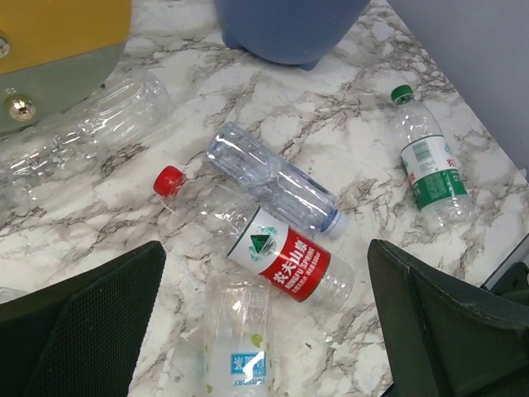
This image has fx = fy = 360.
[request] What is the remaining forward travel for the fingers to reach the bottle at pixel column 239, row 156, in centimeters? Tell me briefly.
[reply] Approximately 21.4 centimetres.
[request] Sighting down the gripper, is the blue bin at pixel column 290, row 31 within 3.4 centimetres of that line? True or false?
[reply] false
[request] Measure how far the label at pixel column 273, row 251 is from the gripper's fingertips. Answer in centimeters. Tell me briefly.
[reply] Distance is 20.3 centimetres.
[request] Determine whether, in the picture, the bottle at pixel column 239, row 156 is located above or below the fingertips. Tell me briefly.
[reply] The bottle at pixel column 239, row 156 appears above the fingertips in the picture.
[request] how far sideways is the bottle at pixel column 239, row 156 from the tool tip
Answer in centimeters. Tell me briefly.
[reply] 3.9 centimetres to the left, more or less.
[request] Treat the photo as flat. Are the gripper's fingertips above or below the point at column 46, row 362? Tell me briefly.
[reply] The gripper's fingertips appear above the point at column 46, row 362 in the photo.
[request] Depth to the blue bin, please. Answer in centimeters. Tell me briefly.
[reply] Approximately 44.4 centimetres.
